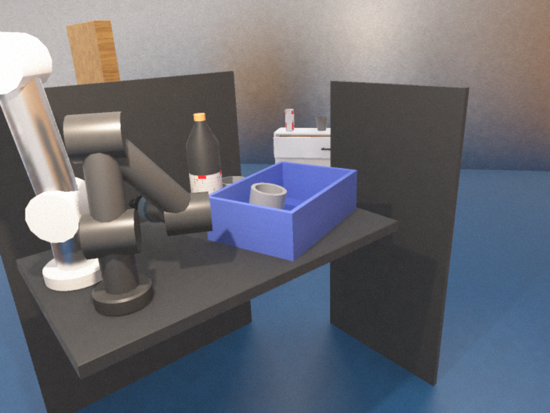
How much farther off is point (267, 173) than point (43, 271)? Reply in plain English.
375mm behind.
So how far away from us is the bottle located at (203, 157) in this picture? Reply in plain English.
I'd estimate 1144mm.
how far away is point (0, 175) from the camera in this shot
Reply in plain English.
Depth: 1251mm.
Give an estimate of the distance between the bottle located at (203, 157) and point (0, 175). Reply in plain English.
Around 612mm, point to point.
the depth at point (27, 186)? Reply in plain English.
It's about 1302mm away.
